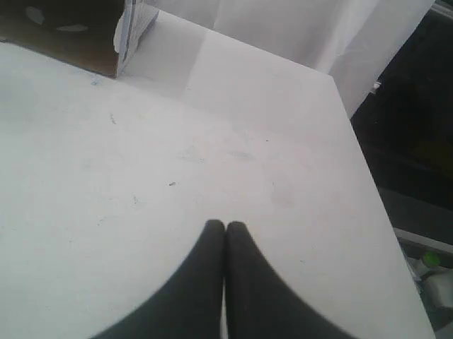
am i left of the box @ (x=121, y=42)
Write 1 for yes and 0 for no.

0

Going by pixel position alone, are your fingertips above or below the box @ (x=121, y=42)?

below

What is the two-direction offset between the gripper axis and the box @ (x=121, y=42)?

11.6 cm left and 5.3 cm up

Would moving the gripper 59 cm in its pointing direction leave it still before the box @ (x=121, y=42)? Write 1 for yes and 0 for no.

0

